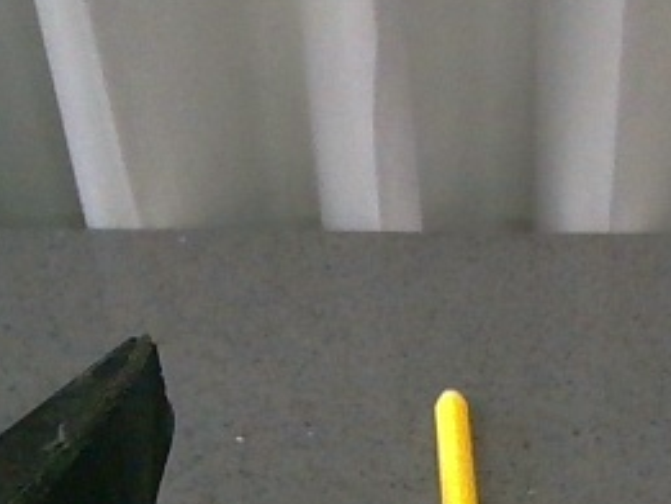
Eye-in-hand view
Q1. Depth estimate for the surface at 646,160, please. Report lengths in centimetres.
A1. About 61.7 cm.

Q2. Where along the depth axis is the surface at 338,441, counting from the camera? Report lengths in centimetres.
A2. About 50.6 cm.

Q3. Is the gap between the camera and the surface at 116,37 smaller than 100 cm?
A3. Yes.

